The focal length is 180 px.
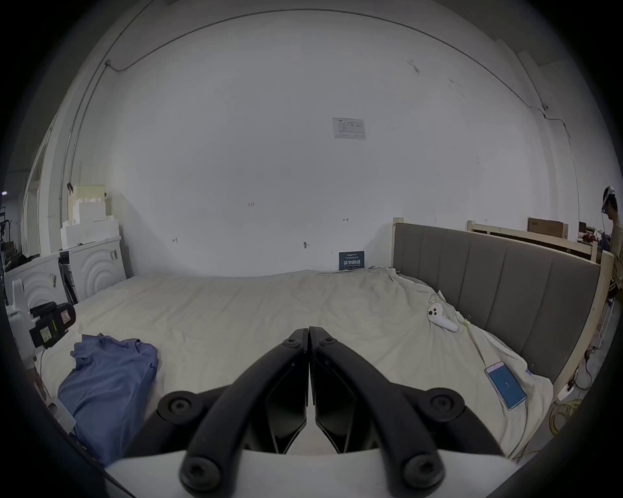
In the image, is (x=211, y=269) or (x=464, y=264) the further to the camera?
(x=211, y=269)

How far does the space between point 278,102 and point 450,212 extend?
60.40 inches

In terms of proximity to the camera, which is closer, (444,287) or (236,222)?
(444,287)

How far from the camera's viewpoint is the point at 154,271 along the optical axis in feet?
3.757

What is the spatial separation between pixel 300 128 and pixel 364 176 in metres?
0.528

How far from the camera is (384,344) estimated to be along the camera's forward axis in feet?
1.481

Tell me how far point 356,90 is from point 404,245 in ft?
3.786

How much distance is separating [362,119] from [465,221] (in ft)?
3.900

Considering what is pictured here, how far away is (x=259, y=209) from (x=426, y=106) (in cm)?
159.2

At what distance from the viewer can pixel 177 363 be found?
0.354 metres

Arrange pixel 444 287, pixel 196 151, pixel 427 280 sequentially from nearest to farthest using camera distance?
pixel 444 287, pixel 427 280, pixel 196 151

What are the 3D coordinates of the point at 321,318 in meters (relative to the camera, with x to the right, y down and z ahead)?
(0.034, 0.243, 0.622)

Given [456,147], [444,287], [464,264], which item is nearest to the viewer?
[464,264]

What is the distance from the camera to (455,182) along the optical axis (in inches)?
45.50

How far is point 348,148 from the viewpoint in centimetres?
108.5

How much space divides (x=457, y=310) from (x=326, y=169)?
103.9 cm

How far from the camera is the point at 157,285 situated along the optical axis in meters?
0.879

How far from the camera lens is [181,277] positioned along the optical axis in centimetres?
105.7

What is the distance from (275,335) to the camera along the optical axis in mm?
533

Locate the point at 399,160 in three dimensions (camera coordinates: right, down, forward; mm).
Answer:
(618, -634, 1113)

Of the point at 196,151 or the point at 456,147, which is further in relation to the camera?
the point at 456,147

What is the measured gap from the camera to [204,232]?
1.123 meters

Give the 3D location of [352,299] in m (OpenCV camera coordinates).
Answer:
(0.169, 0.210, 0.740)
